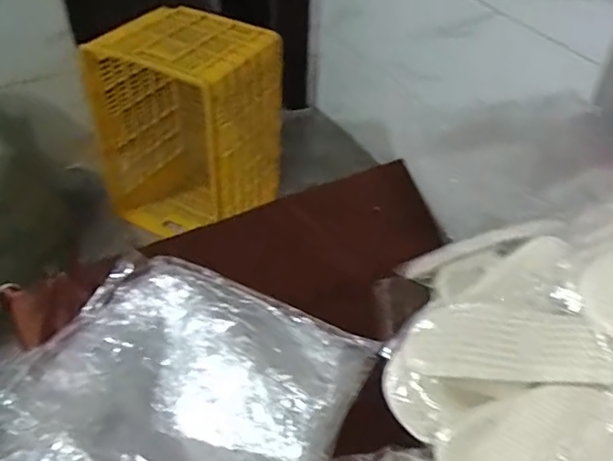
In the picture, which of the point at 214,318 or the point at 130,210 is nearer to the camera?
the point at 214,318

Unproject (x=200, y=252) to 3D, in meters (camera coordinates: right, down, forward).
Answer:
(-0.178, 0.037, 0.984)

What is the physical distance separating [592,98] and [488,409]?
1148 mm

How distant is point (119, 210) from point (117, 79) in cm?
47.2

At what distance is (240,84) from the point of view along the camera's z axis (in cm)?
166.3

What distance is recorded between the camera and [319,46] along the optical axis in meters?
2.51

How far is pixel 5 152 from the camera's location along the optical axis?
1.62m

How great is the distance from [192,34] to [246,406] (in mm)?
1412

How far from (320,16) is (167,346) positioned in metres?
1.98

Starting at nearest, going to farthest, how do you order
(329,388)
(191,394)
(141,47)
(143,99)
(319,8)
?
(329,388) → (191,394) → (141,47) → (143,99) → (319,8)

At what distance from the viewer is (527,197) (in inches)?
38.94

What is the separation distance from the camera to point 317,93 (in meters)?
2.68

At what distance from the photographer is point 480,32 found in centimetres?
153.7

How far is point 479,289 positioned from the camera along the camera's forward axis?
0.68 meters

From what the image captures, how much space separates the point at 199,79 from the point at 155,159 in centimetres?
61.6

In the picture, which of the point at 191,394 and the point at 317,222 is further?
the point at 317,222

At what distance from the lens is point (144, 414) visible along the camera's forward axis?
2.174 feet

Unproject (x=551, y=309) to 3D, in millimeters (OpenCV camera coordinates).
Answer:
(265, 85, 629)

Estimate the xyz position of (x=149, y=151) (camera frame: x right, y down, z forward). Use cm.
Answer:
(-55.7, -27.9, 208.9)

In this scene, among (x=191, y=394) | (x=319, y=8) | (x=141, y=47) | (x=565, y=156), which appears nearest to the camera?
(x=191, y=394)

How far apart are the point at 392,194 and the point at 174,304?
1.504 ft

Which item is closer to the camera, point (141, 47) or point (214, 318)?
point (214, 318)

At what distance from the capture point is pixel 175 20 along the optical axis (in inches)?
69.53
